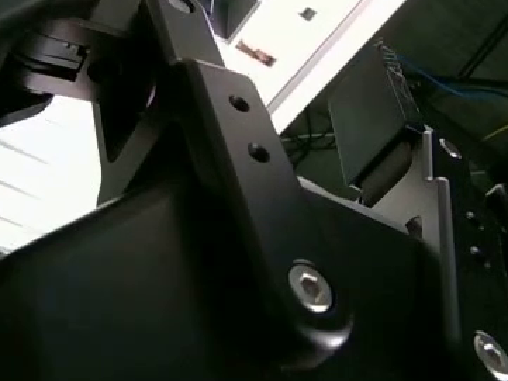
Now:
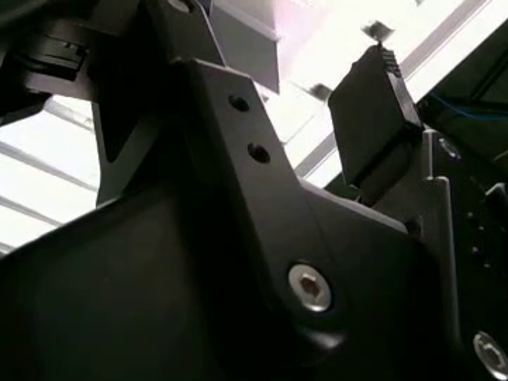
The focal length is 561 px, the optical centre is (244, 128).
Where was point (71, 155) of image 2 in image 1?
hidden
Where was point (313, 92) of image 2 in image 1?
[302, 14]
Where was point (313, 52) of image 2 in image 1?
out of view
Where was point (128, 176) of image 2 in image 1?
on the gripper
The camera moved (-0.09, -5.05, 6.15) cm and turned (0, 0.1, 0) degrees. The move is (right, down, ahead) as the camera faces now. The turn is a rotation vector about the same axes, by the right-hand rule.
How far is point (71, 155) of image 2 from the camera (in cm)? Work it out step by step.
In image 1: hidden, so can't triangulate
Estimated depth ≈ 29.2 cm
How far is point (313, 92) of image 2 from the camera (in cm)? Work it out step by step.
In image 1: (302, 14)
Lens distortion: small
Without the rotation = (302, 14) rotated by (0, -0.1, 0) degrees = (301, 14)
Shift in y = 14 − 92 = -78 px
Pixels from centre = 14 − 128 = -114 px
Depth = (focal length × move down − pixels from centre × move ahead) / shift = (561 × (-5.05) − (-114) × 6.15) / (-78) = (-2833.05 − (-701.1)) / (-78) = -2131.95 / (-78) = 27.3 cm
